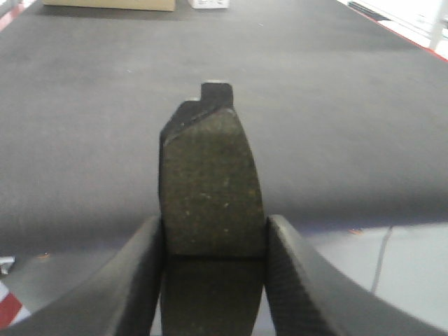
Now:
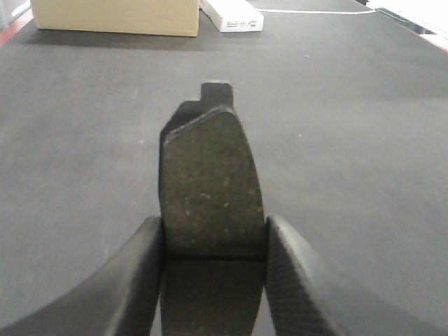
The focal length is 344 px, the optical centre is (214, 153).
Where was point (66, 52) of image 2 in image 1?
[68, 21]
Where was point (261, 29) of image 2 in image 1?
[227, 6]
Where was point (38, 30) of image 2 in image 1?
[44, 6]
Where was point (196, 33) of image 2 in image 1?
[173, 9]
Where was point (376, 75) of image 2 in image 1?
[313, 37]
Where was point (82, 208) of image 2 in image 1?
[90, 105]
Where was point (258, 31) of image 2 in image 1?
[225, 8]
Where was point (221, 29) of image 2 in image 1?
[194, 6]
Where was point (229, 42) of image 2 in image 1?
[200, 15]
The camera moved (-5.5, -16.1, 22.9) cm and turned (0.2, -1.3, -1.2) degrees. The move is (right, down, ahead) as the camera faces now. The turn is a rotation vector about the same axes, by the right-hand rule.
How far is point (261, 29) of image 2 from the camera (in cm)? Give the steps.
Same point in image 1: (227, 6)
Lens distortion: small
With the camera's turn undone = (227, 6) rotated by (-0.2, 1.3, 1.2) degrees = (238, 8)
Disparity in x = 238 - 261 = -23 px
Pixels from centre = 238 - 214 = 24 px
Depth = (focal length · move right - pixels from centre · move ahead) / disparity = (344 · (-5.5) - 24 · 22.9) / (-23) = (-1892 - 549.6) / (-23) = -2441.6 / (-23) = 106.2 cm
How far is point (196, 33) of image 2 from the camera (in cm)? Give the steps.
Same point in image 1: (173, 9)
Lens distortion: small
With the camera's turn undone = (173, 9) rotated by (-0.2, 1.3, 1.2) degrees = (184, 10)
Disparity in y = 10 - 33 = -23 px
Pixels from centre = 10 - 153 = -143 px
Depth = (focal length · move down - pixels from centre · move ahead) / disparity = (344 · (-16.1) - (-143) · 22.9) / (-23) = (-5538.4 - (-3274.7)) / (-23) = -2263.7 / (-23) = 98.4 cm
